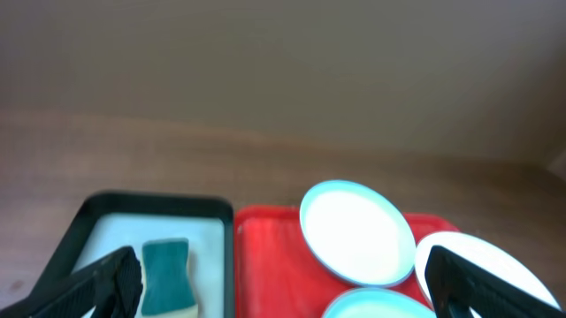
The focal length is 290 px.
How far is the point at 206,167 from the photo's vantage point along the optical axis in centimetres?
52.5

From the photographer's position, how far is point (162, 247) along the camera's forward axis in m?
0.33

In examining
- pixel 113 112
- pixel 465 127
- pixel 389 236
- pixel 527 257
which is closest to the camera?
pixel 389 236

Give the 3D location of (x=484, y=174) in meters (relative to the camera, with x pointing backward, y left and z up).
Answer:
(-0.743, -0.525, -0.038)

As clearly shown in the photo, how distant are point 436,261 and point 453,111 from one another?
2.419 feet

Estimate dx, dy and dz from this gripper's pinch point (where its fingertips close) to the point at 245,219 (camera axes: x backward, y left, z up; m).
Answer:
(-0.336, 0.056, -0.056)

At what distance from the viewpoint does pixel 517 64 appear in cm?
65.5

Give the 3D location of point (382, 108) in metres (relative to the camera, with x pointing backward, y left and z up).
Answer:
(-0.676, -0.233, 0.122)

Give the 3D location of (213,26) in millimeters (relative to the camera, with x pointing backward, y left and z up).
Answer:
(-530, 130, 247)

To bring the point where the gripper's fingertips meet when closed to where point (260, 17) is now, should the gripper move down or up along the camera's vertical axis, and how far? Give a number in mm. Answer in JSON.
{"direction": "up", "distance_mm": 299}

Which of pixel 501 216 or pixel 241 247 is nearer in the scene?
pixel 241 247

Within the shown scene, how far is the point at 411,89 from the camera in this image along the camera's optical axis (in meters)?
0.66

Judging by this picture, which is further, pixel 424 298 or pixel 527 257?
pixel 527 257

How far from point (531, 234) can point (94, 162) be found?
32.70 inches

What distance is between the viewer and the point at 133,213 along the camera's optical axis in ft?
1.30

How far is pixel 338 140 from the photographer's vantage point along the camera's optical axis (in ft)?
2.34

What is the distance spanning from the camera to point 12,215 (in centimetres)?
36.2

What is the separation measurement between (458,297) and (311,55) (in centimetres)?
56.5

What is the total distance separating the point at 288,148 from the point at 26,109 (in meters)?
0.53

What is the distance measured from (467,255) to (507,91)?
0.48m

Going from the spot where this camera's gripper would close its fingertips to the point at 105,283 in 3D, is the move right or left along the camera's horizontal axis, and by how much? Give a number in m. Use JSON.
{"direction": "left", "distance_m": 0.048}

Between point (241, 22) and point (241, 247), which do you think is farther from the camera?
point (241, 22)

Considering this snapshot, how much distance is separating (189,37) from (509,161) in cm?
92.2

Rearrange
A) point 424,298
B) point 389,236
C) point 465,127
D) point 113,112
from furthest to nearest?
point 465,127 > point 113,112 > point 389,236 > point 424,298

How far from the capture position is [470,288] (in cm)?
7.2

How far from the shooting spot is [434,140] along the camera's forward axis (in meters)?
0.75

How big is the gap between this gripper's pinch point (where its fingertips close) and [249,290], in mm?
282
